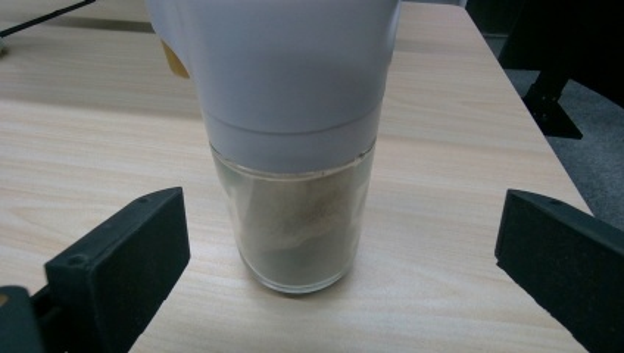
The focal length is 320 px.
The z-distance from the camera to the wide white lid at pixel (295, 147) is 0.089 metres.
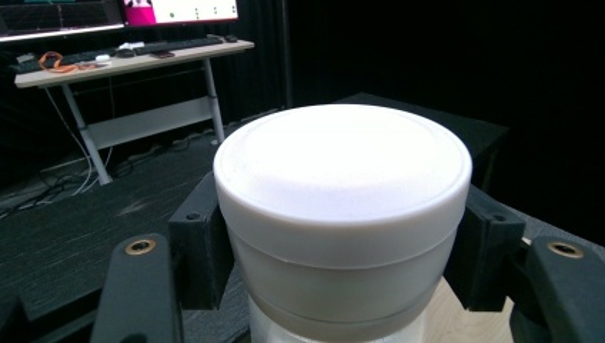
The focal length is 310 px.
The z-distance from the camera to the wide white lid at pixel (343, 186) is 0.064 metres.
